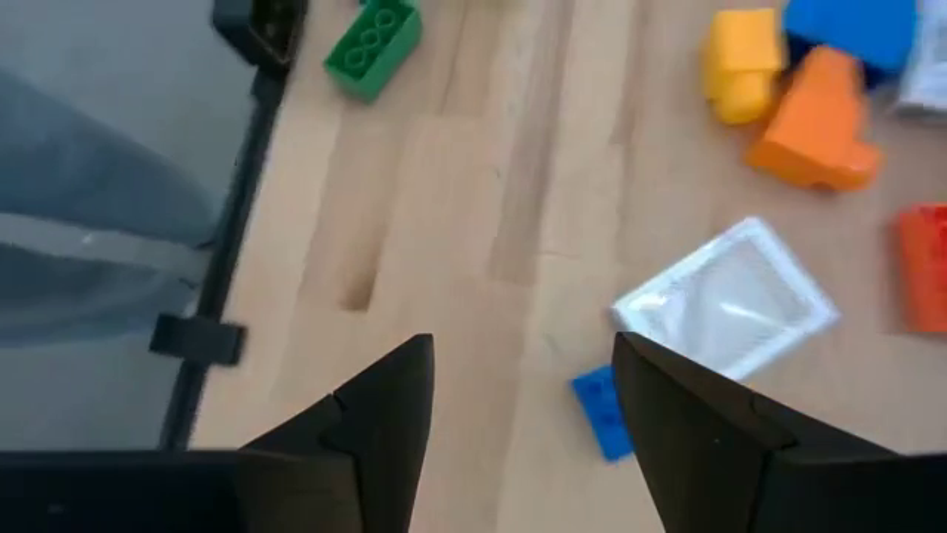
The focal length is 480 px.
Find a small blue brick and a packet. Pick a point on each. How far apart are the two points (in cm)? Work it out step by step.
Small blue brick: pixel (601, 412), depth ≈ 24.2 cm
Packet: pixel (727, 310), depth ≈ 24.7 cm
Gap in the image plane ≈ 8.4 cm
Depth gap = 24.7 - 24.2 = 0.5 cm
Total distance = √(gap in the image plane² + depth gap²) = √(8.4² + 0.5²) = 8.4 cm
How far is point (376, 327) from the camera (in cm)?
28.3
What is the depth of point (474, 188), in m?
0.294
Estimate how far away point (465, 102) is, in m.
0.306
